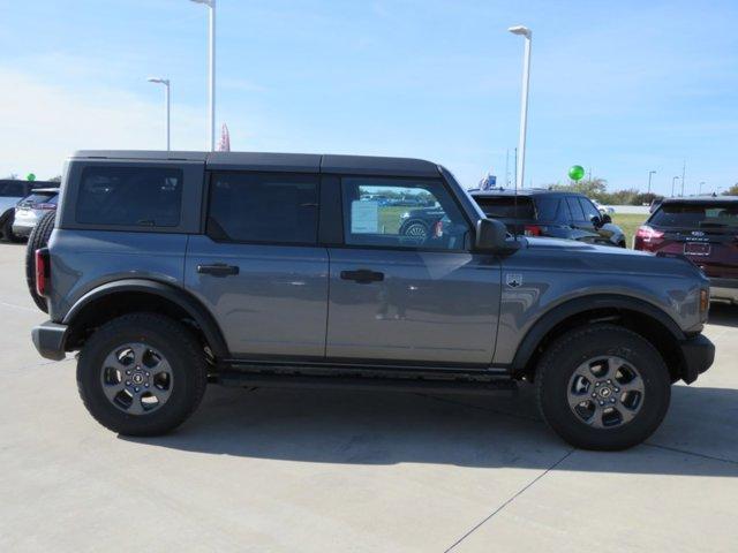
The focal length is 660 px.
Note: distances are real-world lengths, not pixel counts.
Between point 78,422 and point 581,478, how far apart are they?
330 centimetres

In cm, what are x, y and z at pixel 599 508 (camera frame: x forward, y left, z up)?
(340, -118, -120)

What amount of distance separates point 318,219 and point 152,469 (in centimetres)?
180

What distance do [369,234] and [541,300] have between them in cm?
116

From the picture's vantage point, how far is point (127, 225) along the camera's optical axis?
4270 millimetres

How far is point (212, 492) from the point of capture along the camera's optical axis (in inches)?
139

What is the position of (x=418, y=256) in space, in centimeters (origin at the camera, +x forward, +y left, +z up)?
(418, -31, 13)

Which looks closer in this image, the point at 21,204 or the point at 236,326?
the point at 236,326

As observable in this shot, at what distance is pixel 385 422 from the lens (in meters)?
4.68

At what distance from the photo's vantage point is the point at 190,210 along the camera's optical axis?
4.26 meters

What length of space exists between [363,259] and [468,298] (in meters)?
0.70

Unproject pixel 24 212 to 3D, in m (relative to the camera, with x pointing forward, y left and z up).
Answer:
(17.77, 9.26, 1.72)

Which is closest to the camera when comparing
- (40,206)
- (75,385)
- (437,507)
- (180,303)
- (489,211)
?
(437,507)

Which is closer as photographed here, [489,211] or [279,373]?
[279,373]

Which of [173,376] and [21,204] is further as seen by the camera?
[21,204]

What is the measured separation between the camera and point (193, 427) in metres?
4.50

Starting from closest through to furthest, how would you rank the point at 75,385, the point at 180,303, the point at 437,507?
the point at 437,507 → the point at 180,303 → the point at 75,385

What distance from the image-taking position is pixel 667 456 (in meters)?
4.14

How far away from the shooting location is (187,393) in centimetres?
422

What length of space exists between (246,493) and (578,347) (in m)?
2.17

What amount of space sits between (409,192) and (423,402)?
175 centimetres

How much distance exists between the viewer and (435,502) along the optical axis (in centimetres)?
344

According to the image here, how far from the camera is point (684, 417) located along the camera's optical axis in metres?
4.86
